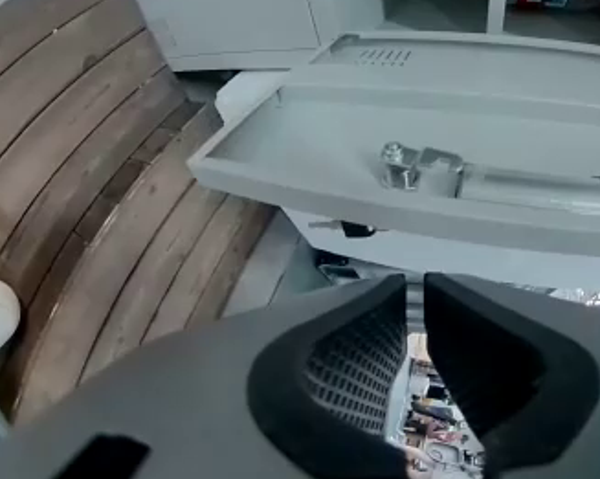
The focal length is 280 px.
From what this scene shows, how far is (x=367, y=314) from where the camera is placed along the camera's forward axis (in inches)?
3.54

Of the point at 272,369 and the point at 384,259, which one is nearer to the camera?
the point at 272,369

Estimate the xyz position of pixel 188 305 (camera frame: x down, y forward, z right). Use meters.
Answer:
(0.137, 0.610, -0.227)

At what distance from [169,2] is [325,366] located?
1.851ft

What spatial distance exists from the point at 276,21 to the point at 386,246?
19.00 inches

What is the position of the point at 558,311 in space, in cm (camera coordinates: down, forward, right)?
(2.7, 5.8, 6.8)

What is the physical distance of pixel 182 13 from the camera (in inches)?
15.09

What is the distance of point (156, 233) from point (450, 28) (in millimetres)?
617

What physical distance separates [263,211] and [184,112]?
0.303m

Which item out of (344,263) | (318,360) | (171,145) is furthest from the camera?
(344,263)

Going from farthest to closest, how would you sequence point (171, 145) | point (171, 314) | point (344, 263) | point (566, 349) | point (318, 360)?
point (344, 263) → point (171, 314) → point (171, 145) → point (318, 360) → point (566, 349)

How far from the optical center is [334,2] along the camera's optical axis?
258mm

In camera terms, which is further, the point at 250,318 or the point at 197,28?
the point at 197,28

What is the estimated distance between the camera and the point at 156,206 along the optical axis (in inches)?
19.67

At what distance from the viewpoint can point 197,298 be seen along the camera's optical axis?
2.057 ft

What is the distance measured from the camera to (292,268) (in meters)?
0.731

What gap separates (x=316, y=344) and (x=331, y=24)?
353 millimetres

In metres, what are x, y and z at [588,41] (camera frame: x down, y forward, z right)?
(-0.272, 0.184, 0.412)

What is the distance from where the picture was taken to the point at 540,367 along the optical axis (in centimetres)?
5.0

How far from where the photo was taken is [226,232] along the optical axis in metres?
0.654

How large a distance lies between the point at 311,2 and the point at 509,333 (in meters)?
0.376

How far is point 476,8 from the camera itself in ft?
1.082

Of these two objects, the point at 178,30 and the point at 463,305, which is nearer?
the point at 463,305
